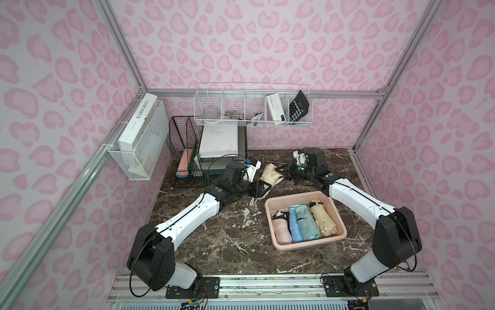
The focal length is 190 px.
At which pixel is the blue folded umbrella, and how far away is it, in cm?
(297, 237), 79.3 cm
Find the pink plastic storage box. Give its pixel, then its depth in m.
(300, 219), 0.824 m
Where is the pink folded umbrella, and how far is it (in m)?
(283, 232), 0.816 m
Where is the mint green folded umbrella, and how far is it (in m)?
(309, 230), 0.768 m
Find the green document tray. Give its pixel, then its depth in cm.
(211, 166), 69.6 cm
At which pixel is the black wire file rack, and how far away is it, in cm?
(191, 163), 107.6 cm
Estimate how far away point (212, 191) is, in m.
0.609
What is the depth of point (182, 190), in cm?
104.5
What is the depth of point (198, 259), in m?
0.822
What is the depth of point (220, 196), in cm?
58.6
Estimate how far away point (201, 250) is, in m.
0.846
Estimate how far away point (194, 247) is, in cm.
85.3
